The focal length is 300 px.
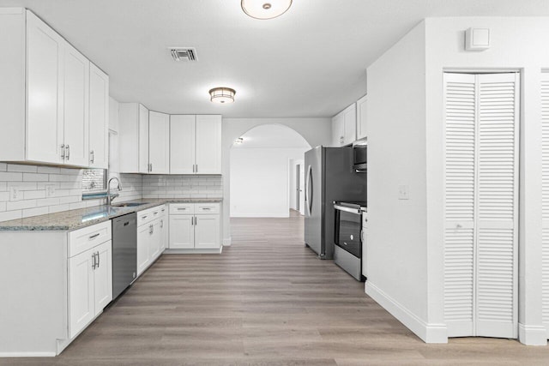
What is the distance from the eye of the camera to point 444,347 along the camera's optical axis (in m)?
2.11

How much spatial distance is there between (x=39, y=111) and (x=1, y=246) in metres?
0.96

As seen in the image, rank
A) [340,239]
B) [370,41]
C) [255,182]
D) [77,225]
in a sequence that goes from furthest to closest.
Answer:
[255,182] > [340,239] > [370,41] > [77,225]

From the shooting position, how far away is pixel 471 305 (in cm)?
223

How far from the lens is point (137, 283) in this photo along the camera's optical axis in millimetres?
3449

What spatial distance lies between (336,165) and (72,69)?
3.38 metres

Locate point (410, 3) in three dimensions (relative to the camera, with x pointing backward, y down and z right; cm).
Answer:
(-201, -120, 91)

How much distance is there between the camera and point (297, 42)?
8.35ft

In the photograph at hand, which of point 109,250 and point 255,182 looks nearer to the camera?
point 109,250

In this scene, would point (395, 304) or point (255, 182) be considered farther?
point (255, 182)

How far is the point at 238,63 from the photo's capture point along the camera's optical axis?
9.84 feet

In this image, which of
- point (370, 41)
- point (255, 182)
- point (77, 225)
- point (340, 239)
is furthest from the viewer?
point (255, 182)

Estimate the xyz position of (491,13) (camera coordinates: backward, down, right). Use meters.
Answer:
(-2.13, -1.21, 1.54)

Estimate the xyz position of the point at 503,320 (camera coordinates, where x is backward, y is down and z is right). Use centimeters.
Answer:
(-221, 101, 169)

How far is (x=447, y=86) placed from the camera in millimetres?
2219

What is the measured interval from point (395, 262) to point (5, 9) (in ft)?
11.3

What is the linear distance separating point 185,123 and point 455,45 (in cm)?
409

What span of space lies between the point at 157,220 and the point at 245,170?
6.32 meters

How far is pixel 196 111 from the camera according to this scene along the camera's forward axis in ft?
16.2

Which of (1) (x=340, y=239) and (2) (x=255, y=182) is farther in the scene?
(2) (x=255, y=182)

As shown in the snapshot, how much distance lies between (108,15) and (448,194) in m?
2.77

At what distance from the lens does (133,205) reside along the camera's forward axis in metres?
4.15

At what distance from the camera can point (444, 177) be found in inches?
87.0
